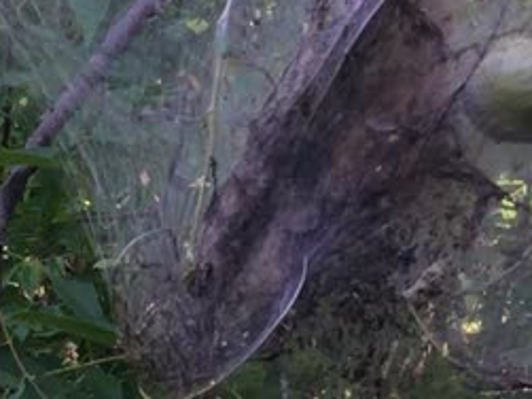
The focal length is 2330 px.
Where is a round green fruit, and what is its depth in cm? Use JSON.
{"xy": [520, 92], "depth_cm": 98.0}
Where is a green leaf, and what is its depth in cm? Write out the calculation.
Pixel: (71, 325)
Opposite edges: (11, 315), (115, 336)
Span in pixels = sqrt((115 - 11)**2 + (336 - 315)**2) = 106 px
Physical span ~ 5.9 cm
Depth = focal length * physical span / span in pixels = 2330 * 5.9 / 106 = 129.7 cm
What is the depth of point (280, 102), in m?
1.047
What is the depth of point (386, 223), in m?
1.041
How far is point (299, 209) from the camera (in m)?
1.034
